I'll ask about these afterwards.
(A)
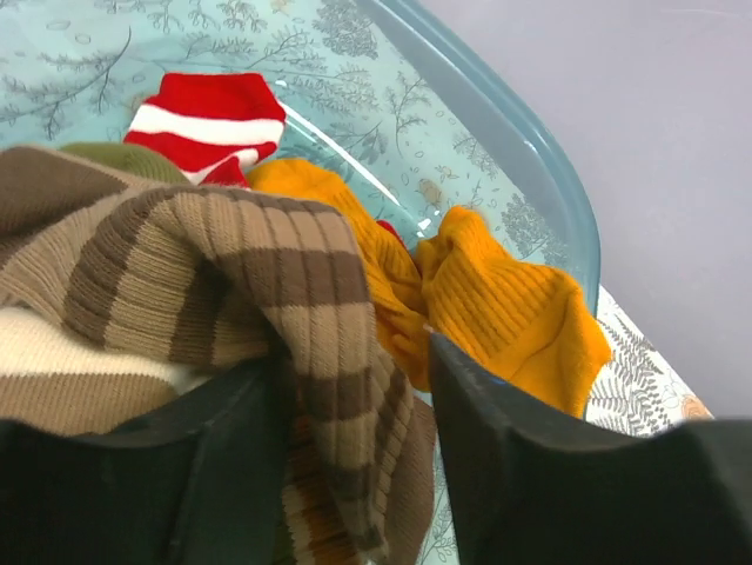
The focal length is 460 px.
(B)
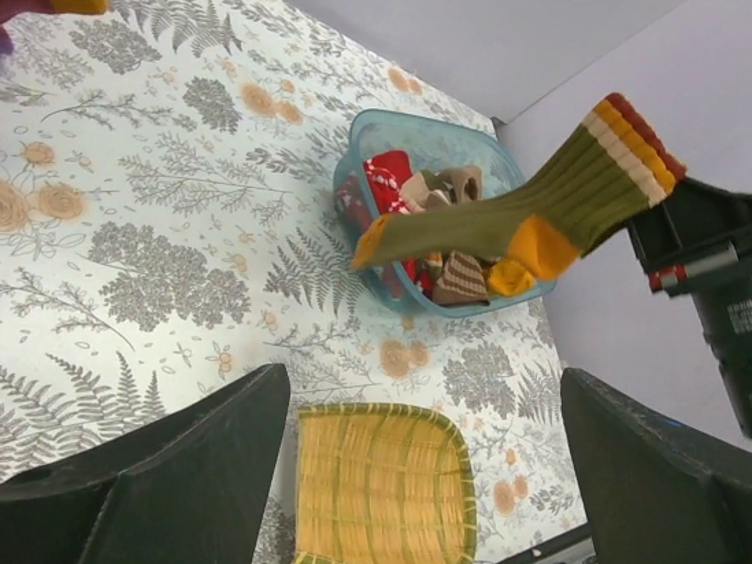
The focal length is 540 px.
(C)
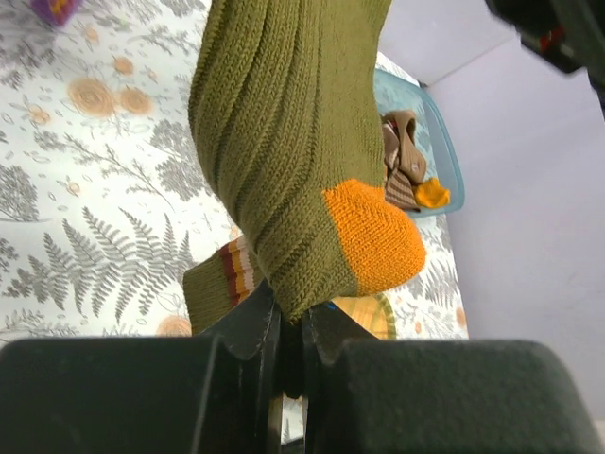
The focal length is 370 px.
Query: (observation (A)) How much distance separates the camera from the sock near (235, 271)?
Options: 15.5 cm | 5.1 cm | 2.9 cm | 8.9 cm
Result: 8.9 cm
